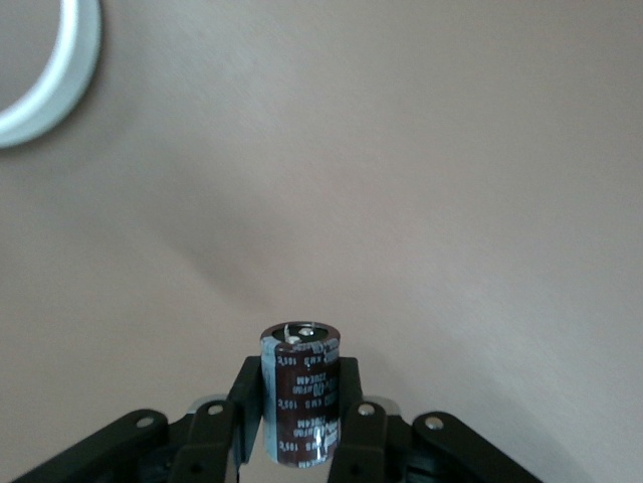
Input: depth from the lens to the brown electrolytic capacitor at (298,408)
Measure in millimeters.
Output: Around 137 millimeters.
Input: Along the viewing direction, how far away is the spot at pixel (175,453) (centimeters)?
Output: It's 10.6 centimeters away.
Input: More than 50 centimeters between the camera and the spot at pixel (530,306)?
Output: no
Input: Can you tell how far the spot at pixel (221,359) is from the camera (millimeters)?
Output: Estimated at 267 millimeters.
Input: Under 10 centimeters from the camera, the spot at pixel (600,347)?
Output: no
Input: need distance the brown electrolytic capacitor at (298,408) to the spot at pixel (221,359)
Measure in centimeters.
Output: My estimate is 14.6 centimeters.
